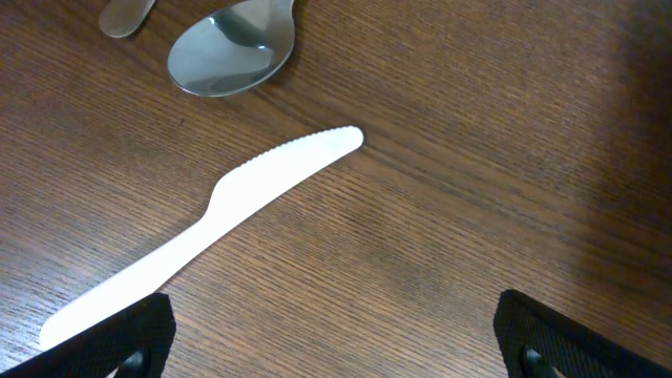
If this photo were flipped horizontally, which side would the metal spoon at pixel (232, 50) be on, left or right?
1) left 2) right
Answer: 2
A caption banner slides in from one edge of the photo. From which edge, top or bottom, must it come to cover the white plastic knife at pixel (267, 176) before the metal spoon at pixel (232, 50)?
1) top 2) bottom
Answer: 2
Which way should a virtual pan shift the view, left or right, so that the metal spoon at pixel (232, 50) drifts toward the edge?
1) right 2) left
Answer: 1
